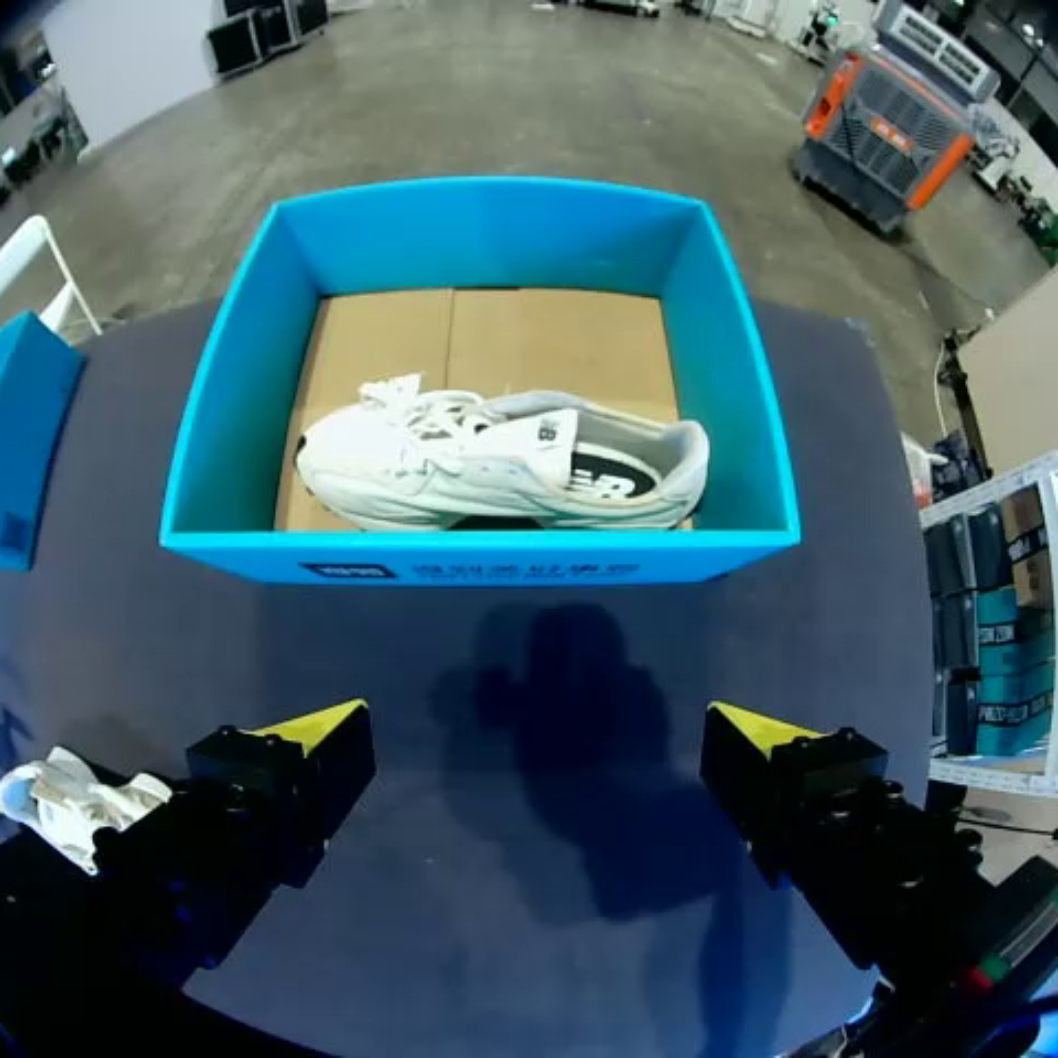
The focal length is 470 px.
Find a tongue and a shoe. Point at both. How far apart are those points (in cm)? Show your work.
Tongue: pixel (541, 439), depth ≈ 26.5 cm
Shoe: pixel (404, 461), depth ≈ 27.9 cm
Offset in the image plane ≈ 8.6 cm
Depth offset = 27.9 - 26.5 = 1.4 cm
Straight-line distance = √(offset in the image plane² + depth offset²) = √(8.6² + 1.4²) = 8.7 cm
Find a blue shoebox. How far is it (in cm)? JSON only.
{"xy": [457, 232], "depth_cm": 33.5}
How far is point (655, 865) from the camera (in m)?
0.312
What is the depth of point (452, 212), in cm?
31.2
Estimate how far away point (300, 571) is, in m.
0.283
